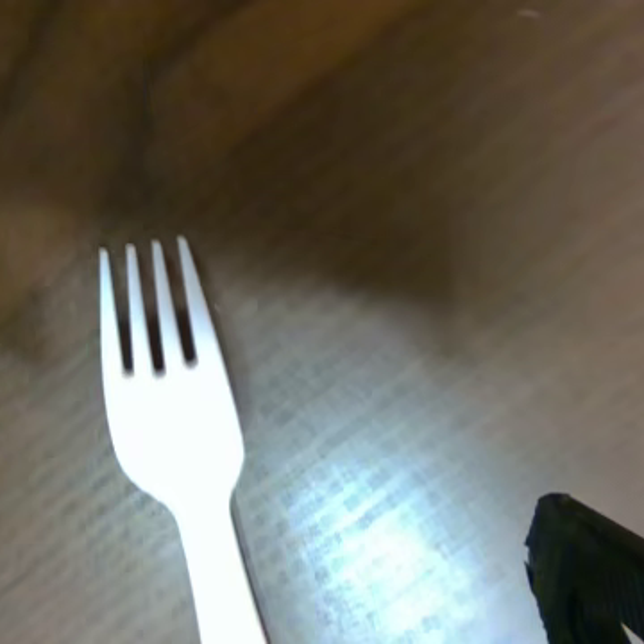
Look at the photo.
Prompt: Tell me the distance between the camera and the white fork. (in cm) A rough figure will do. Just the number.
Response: 12

